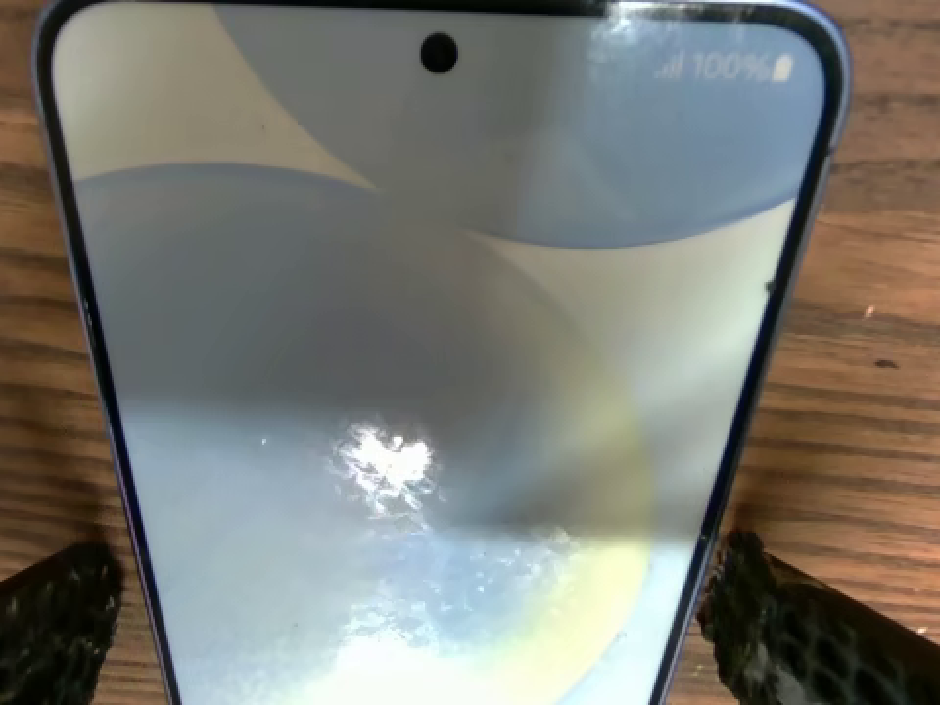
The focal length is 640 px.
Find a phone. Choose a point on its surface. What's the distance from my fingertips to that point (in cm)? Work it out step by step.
Where the fingertips would meet: at (417, 579), depth ≈ 9.5 cm
Phone: at (423, 294), depth ≈ 7.2 cm
Ahead = object depth − fingertip depth = 7.2 − 9.5 = -2.3 cm
Right of the fingertips ≈ 0.1 cm
Down from the fingertips ≈ -4.0 cm
Distance = √(ahead² + right² + down²) = √((-2.3)² + 0.1² + (-4.0)²) = 4.6 cm
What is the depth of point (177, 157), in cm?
6.7
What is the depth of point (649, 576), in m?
0.092
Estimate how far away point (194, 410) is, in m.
0.080
